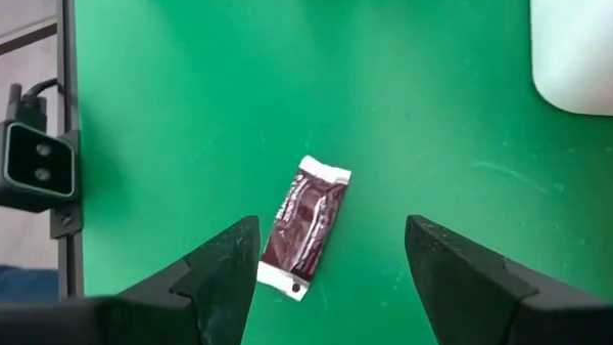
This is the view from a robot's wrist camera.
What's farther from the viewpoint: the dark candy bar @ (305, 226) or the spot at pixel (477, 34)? It's the spot at pixel (477, 34).
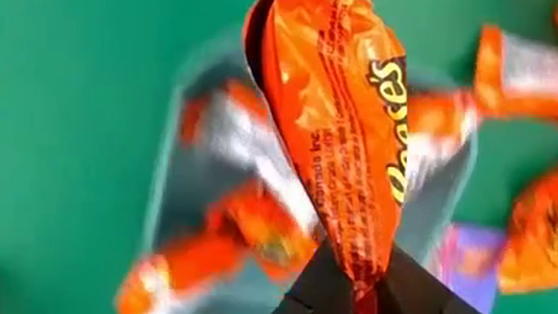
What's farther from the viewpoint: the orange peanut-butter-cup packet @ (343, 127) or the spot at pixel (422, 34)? It's the spot at pixel (422, 34).
